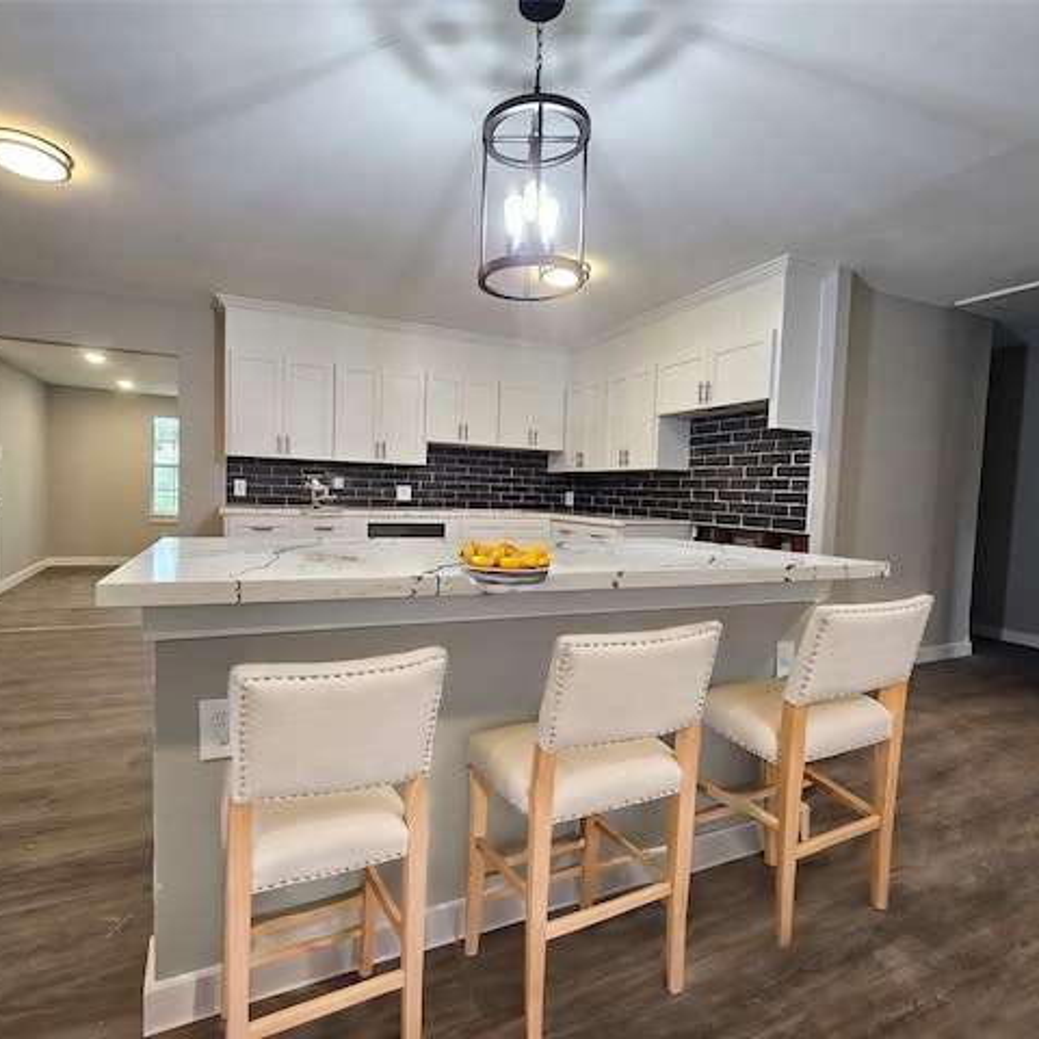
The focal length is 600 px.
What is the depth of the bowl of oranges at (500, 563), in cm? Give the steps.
Edge pixels: (460, 558), (551, 562)
True size ≈ 20.3 cm
Size in the image = √((551 − 460)² + (562 − 558)²) = 91 px
Distance from the camera = focal length × true size ÷ size in the image = 600 × 20.3 ÷ 91 = 133.8 cm
